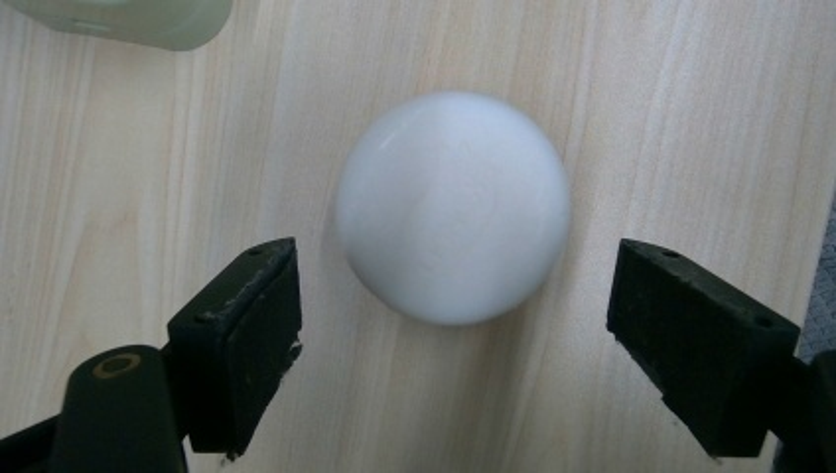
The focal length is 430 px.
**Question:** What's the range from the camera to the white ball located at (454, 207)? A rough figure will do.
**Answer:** 4 in

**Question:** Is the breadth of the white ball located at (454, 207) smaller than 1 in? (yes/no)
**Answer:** no

